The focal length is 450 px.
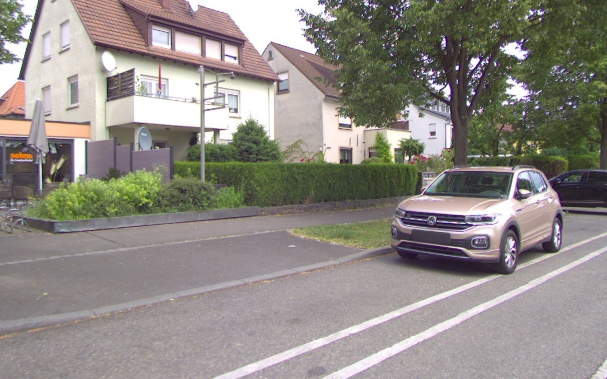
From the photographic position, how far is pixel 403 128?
37573 mm

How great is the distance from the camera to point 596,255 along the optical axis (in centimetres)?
848

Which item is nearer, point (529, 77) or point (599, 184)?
point (599, 184)

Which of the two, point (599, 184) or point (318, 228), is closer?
point (318, 228)

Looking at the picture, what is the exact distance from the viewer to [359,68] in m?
11.5

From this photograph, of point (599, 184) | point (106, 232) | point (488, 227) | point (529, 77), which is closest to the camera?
point (488, 227)

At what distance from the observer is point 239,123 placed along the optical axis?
20651 millimetres

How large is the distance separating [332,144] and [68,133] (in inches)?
770

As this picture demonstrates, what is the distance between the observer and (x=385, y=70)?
11.1 metres

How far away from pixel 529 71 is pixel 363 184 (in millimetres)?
14949

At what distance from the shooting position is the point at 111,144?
1732 centimetres

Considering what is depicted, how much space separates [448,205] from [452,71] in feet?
33.6

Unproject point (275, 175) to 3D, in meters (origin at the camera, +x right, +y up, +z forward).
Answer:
(-0.84, 0.40, 13.00)

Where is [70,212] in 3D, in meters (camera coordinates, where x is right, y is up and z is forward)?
(-4.96, -0.47, 9.11)

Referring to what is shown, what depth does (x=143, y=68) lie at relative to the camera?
20.3 m

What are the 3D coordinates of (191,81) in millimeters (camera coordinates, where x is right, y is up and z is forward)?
(-5774, 5371, 22498)

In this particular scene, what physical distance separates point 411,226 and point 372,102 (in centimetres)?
614

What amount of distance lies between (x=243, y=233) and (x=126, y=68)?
551 inches

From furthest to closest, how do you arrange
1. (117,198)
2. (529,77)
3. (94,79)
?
1. (529,77)
2. (94,79)
3. (117,198)

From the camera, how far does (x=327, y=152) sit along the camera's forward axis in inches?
1295

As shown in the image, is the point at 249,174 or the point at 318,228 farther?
the point at 249,174

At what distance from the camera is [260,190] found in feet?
41.5

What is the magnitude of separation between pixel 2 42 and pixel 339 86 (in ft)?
28.6
